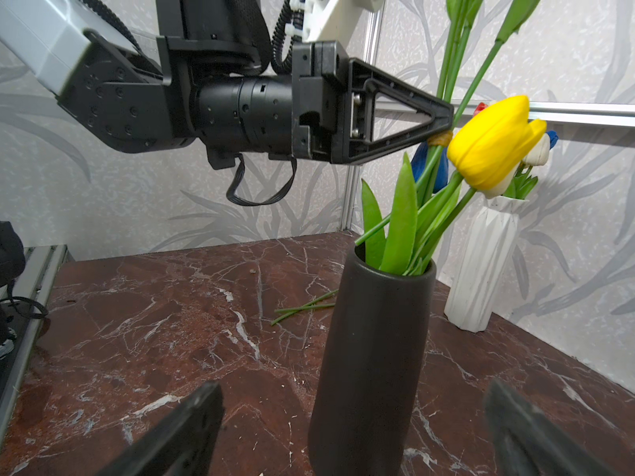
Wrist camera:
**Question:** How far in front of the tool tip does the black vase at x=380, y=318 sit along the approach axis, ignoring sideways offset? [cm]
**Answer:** 8.6 centimetres

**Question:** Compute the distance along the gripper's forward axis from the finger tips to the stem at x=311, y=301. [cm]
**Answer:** 34.8 centimetres

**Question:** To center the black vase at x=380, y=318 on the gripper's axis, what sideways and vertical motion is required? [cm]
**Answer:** right by 2.3 centimetres; down by 4.6 centimetres

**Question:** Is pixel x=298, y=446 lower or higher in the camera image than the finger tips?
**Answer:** lower

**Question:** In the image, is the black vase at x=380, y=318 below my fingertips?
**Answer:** no

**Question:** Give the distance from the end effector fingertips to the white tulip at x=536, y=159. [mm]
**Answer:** 445 millimetres

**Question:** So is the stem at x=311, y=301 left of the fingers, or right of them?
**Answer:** left

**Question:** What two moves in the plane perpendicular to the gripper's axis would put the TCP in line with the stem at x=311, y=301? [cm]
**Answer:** left by 7.1 centimetres; down by 24.2 centimetres

